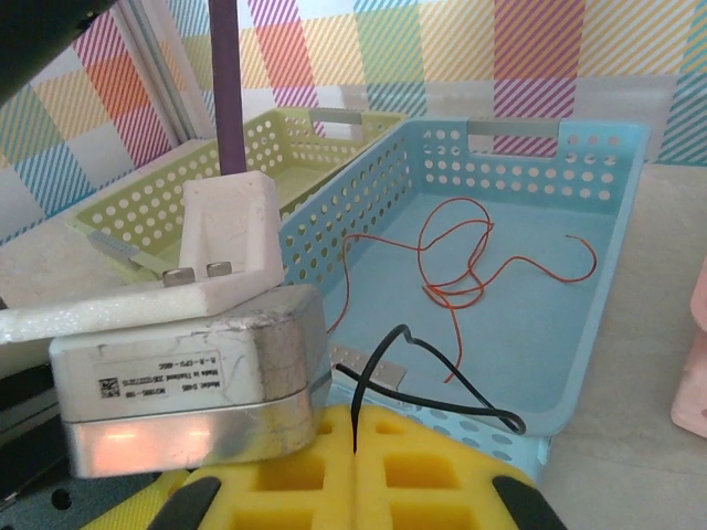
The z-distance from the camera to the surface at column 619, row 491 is 0.21 metres.
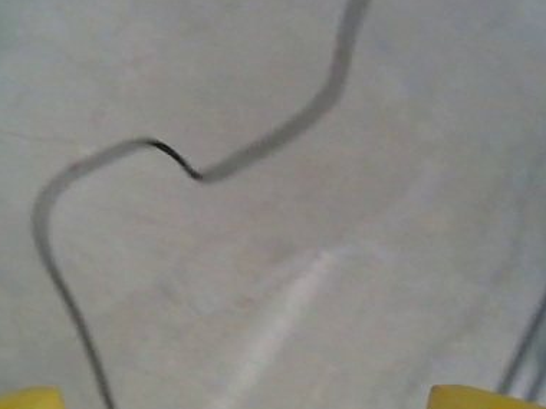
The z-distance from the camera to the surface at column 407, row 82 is 0.29 metres.
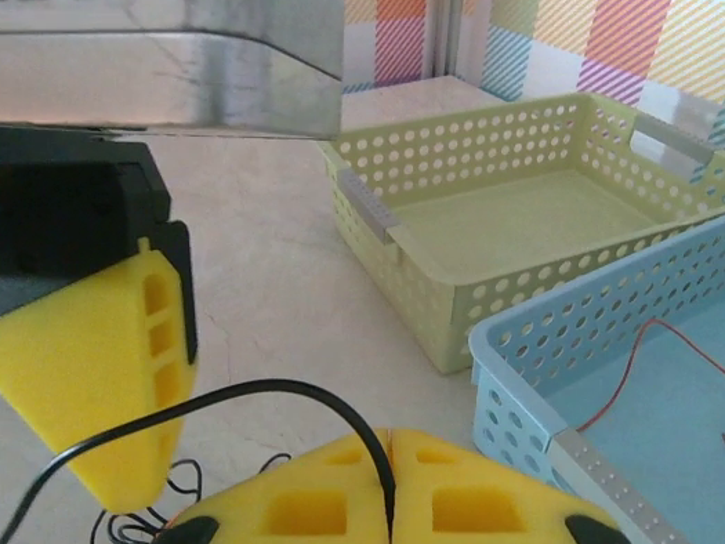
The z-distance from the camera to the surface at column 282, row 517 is 0.07 metres.
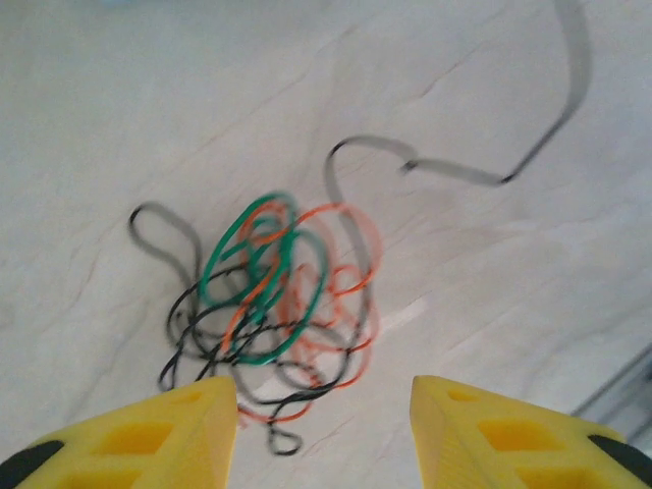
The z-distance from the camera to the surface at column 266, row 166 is 0.20 metres.
